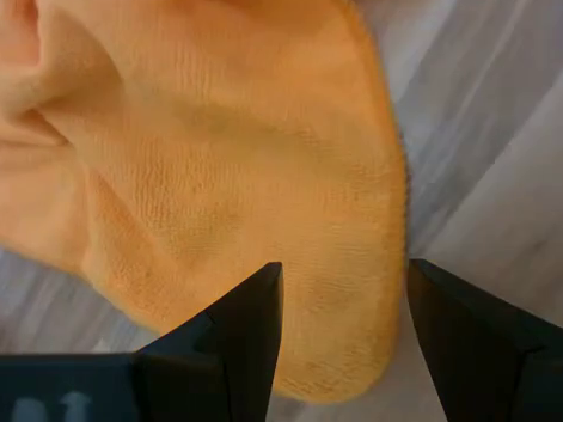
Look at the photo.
Describe the move, relative to the hand, that would put the fingertips at the orange towel at [161, 140].

left 2.5 inches, up 1.2 inches, forward 1.9 inches

